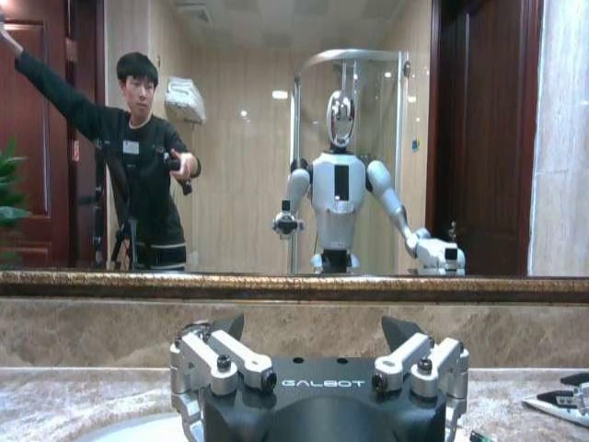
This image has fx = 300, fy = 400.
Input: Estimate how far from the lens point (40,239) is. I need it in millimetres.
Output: around 1898 mm
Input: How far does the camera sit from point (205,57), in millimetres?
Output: around 2962 mm
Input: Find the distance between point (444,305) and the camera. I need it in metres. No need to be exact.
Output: around 0.76 m
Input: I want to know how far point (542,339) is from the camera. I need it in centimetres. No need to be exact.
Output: around 77 cm
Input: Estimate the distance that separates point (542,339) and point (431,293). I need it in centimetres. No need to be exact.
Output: around 31 cm
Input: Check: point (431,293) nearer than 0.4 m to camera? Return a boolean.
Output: false
